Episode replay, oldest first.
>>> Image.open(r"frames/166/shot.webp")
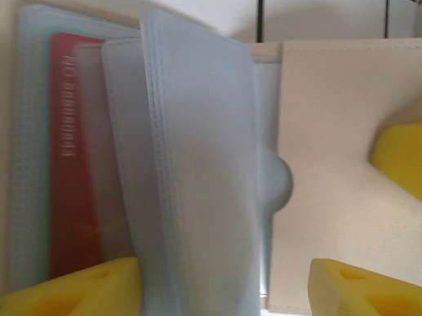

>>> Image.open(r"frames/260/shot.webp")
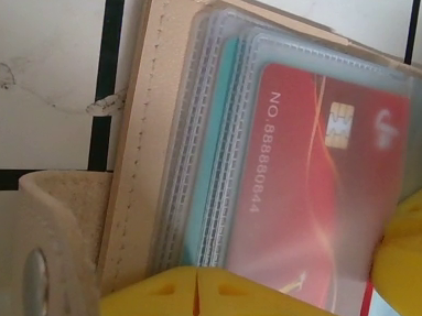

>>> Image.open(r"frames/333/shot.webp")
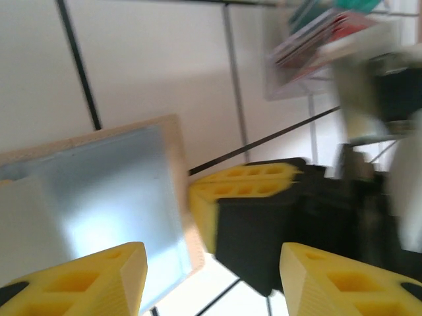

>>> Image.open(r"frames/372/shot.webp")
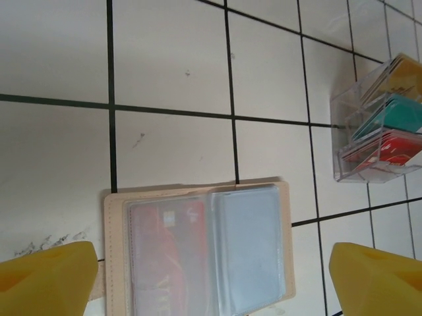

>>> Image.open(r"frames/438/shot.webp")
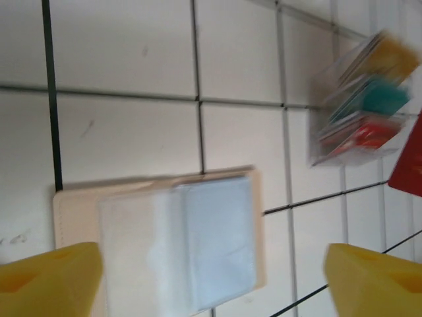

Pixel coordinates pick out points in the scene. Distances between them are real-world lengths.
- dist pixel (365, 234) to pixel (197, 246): 27 cm
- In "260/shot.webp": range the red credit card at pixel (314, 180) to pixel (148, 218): 4 cm
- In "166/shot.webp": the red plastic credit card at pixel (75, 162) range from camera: 9 cm
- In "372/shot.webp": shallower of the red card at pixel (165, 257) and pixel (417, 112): The red card at pixel (165, 257)
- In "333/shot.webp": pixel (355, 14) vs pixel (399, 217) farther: Pixel (355, 14)
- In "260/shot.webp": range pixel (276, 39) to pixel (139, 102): 3 cm
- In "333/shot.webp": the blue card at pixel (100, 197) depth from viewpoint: 12 cm
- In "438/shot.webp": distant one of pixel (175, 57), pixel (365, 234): Pixel (365, 234)
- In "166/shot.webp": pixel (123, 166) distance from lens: 9 cm
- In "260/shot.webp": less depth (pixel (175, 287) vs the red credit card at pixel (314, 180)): Pixel (175, 287)
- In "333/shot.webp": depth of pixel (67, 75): 11 cm
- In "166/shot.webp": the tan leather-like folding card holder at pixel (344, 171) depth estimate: 12 cm
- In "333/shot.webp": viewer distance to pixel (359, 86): 9 cm
